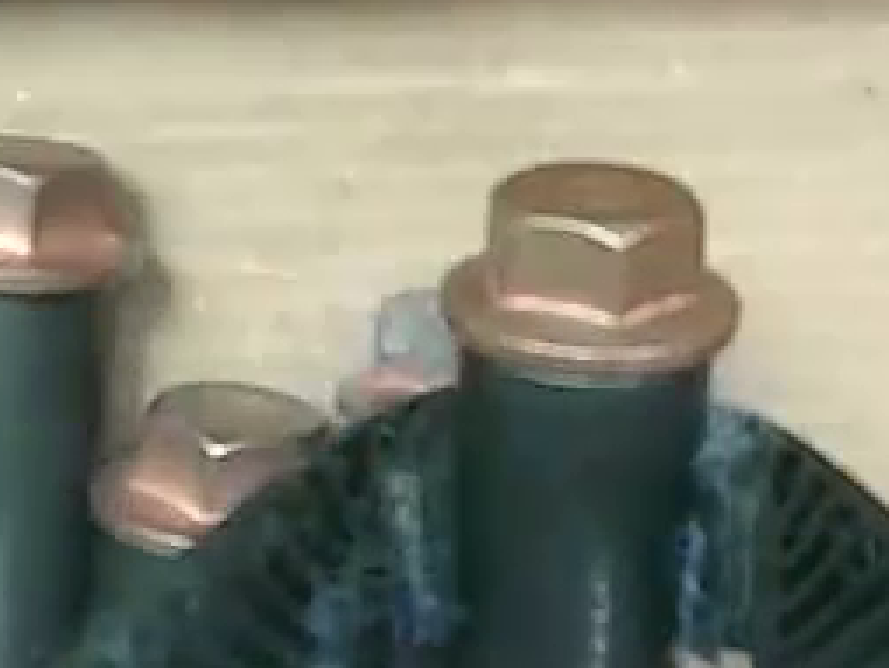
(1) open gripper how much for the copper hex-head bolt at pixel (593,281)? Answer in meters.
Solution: 0.018 meters
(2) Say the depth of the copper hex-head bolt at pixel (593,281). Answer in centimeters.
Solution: 10.7 centimeters
